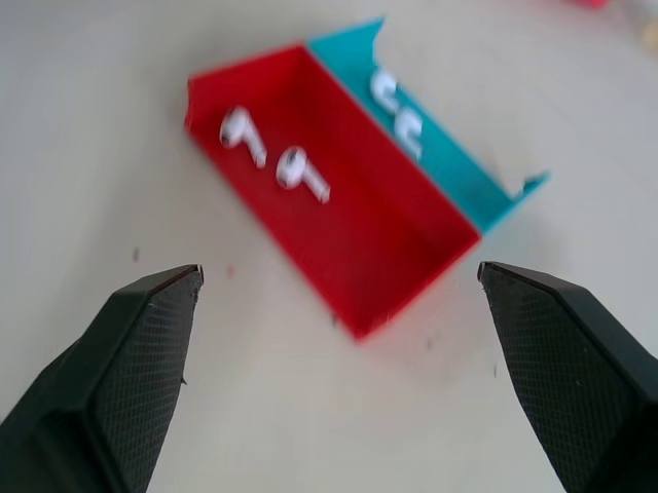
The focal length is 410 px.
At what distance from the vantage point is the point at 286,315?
0.694ft

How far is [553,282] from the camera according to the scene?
3.12 inches

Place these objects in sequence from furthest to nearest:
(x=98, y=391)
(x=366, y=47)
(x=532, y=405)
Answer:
(x=366, y=47) → (x=532, y=405) → (x=98, y=391)

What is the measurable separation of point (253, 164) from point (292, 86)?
0.062 m

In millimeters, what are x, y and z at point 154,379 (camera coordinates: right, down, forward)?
(-31, 25, 74)

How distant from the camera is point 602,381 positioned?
61 millimetres

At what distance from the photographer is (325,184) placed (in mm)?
249

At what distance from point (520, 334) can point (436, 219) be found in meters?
0.156

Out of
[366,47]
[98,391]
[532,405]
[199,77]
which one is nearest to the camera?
[98,391]

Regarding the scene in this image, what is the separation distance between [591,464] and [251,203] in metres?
0.195

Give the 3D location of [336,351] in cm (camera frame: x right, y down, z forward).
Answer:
(0.7, 5.6, 20.9)

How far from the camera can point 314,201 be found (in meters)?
0.242

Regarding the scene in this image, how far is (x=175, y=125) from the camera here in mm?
246

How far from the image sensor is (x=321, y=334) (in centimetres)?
21.1

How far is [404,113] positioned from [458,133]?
0.058 m

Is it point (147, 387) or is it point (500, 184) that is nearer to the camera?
point (147, 387)

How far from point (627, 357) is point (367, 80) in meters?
0.272

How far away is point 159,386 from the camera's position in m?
0.076

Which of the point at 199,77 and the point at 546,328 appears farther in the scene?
the point at 199,77

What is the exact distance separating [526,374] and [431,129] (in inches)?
9.52

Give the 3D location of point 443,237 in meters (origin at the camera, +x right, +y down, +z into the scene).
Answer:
(0.071, -0.004, 0.236)

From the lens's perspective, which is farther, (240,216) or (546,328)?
(240,216)

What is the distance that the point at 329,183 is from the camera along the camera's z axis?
0.251 meters
